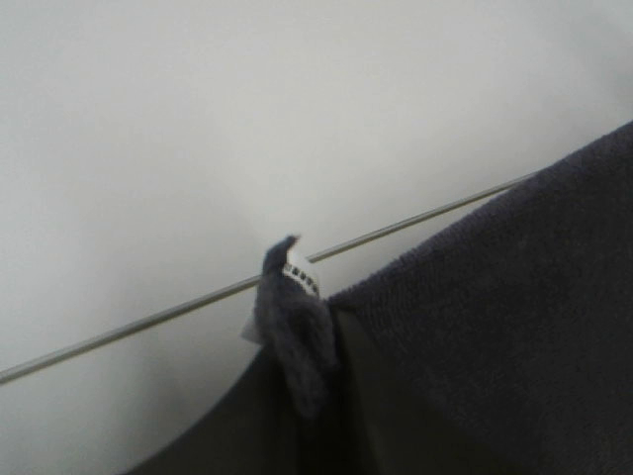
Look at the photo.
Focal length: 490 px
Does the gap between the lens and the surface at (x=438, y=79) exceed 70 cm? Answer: no
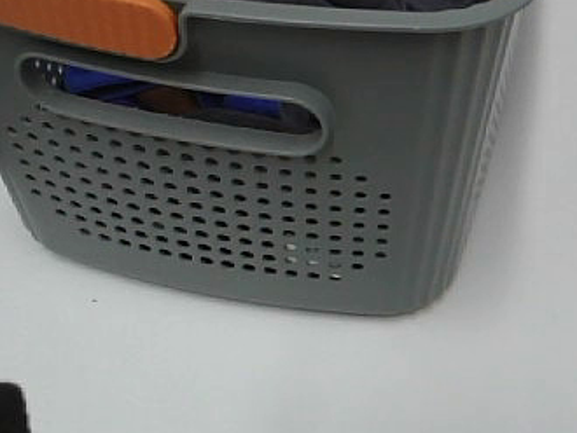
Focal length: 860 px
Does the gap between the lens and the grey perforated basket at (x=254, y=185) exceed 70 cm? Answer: no
